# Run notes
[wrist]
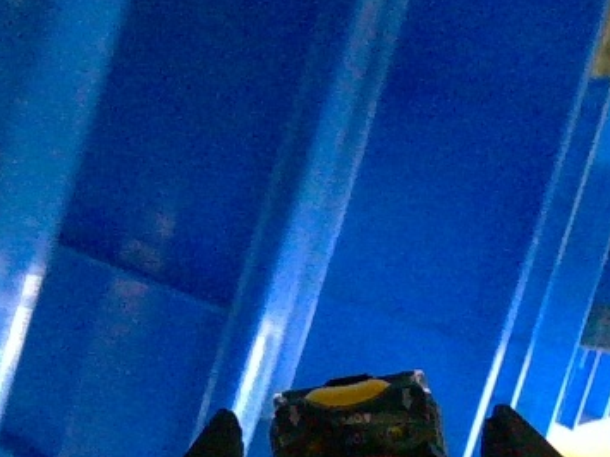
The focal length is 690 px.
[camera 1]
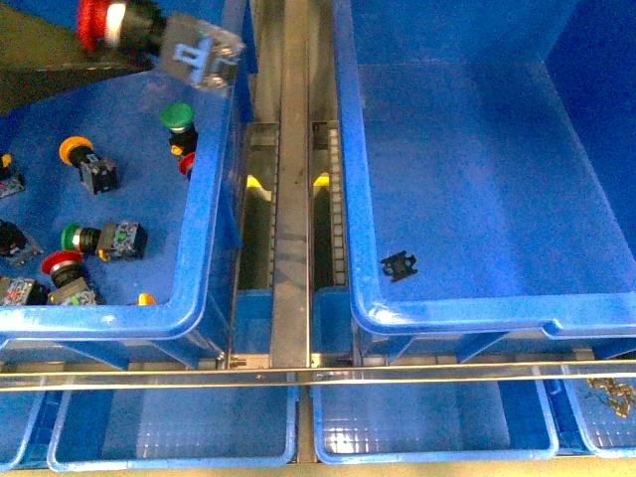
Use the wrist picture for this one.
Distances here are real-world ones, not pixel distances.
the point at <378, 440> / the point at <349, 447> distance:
0.4 cm
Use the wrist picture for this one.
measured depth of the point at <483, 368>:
53.6 cm
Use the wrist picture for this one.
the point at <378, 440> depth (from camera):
9.0 cm
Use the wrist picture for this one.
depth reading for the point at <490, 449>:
8.7 cm
